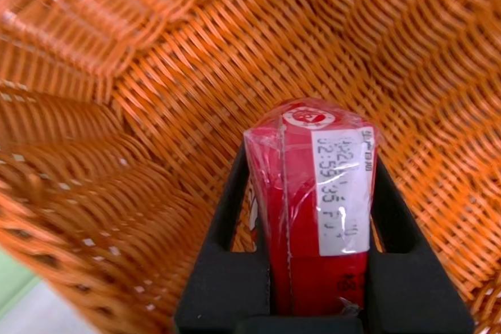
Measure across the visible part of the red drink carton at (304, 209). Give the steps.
Real size ≈ 2.2 cm
Edge pixels: (261, 216), (372, 198)
Apparent size = √((372 - 261)² + (216 - 198)²) = 112 px
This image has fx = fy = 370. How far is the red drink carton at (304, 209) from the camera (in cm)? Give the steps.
Distance = focal length · real size / apparent size = 370 · 2.2 / 112 = 7.3 cm
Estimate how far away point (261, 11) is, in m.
0.21
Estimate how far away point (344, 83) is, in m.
0.21
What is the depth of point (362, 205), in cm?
7.2
